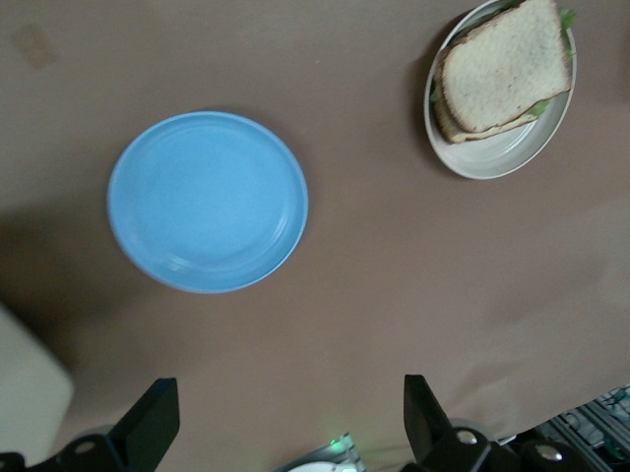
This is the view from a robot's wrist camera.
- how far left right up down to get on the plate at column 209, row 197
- Left by 11 centimeters, then up by 9 centimeters.
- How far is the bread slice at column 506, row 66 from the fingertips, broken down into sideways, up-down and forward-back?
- Right by 21 centimeters, then up by 23 centimeters, then forward by 26 centimeters.
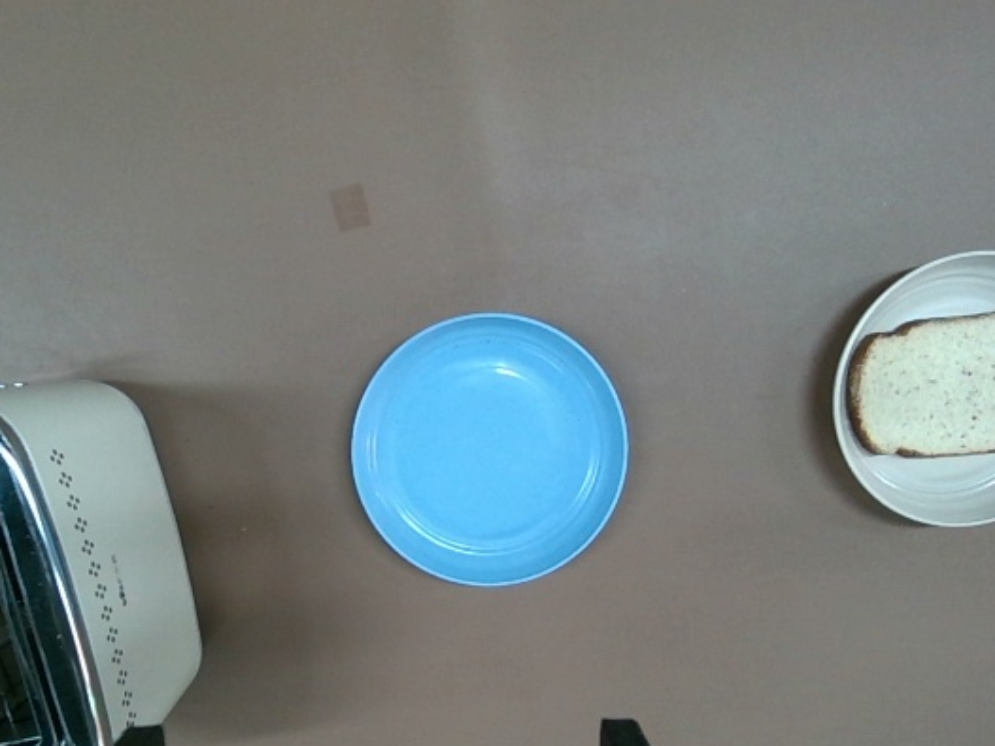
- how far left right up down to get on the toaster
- Left by 20 centimeters, then up by 3 centimeters.
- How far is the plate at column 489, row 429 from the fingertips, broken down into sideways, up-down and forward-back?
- Right by 5 centimeters, then up by 5 centimeters, then forward by 38 centimeters.
